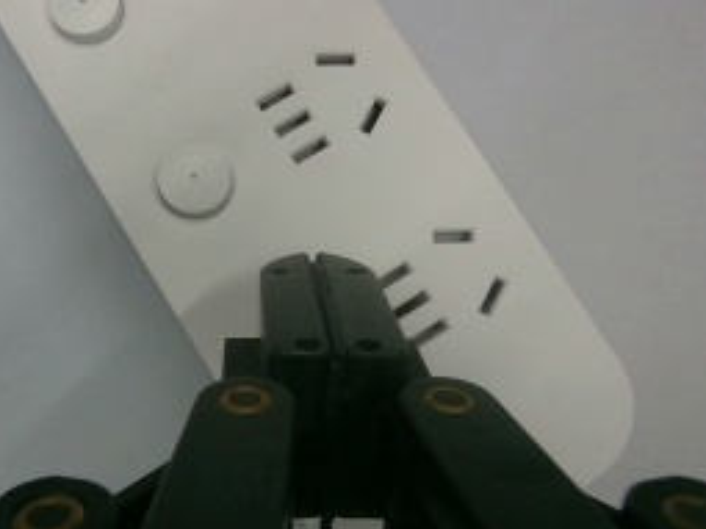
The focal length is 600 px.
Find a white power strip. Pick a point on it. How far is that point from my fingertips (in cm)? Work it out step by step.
Where the fingertips would meet: at (325, 343), depth ≈ 11.2 cm
White power strip: at (405, 181), depth ≈ 11.7 cm
Forward = object depth - fingertip depth = 11.7 - 11.2 = 0.5 cm
Right of the fingertips ≈ 1.6 cm
Down from the fingertips ≈ -3.1 cm
Total distance = √(forward² + right² + down²) = √(0.5² + 1.6² + (-3.1)²) = 3.5 cm
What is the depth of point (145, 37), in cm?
12.0
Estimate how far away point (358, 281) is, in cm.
9.5
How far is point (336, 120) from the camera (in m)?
0.118
